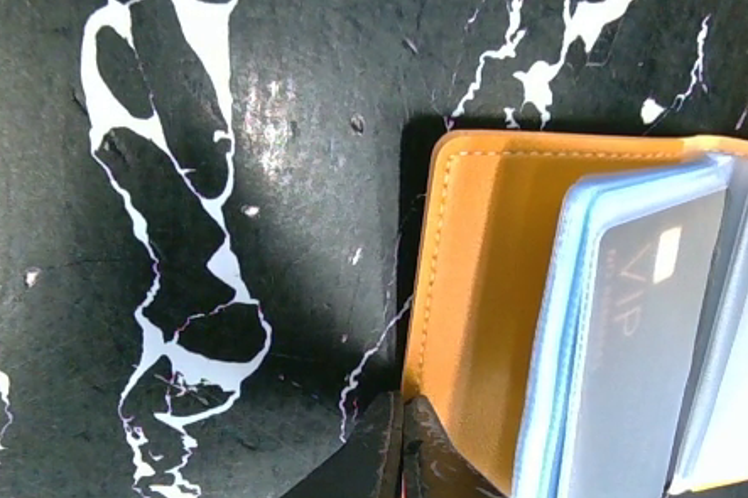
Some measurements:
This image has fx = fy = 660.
How far must the fingertips go to be at the VIP credit card located at (652, 270)? Give it in mm. A rough figure will do. Format: JSON

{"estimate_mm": 62}

